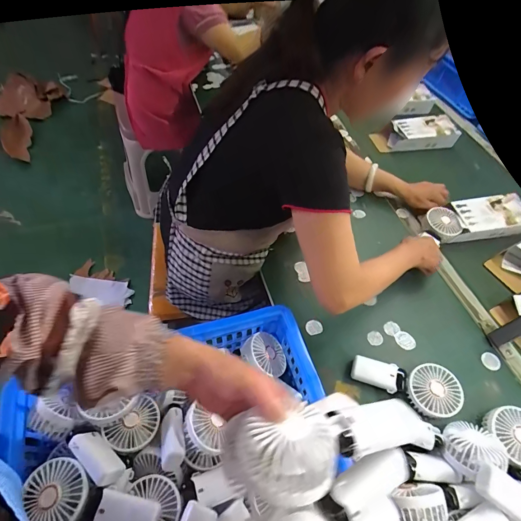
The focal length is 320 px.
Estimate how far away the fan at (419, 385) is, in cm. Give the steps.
Edge pixels: (357, 354), (461, 408)
Physical size ≈ 21.0 cm
Size in pixels = √((461 - 357)² + (408 - 354)²) = 117 px
Depth = focal length × physical size / size in pixels = 320 × 21.0 / 117 = 57.4 cm
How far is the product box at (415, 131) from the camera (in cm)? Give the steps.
Edge pixels: (369, 137), (459, 130)
Physical size ≈ 28.3 cm
Size in pixels = √((459 - 369)² + (137 - 130)²) = 90 px
Depth = focal length × physical size / size in pixels = 320 × 28.3 / 90 = 100.6 cm
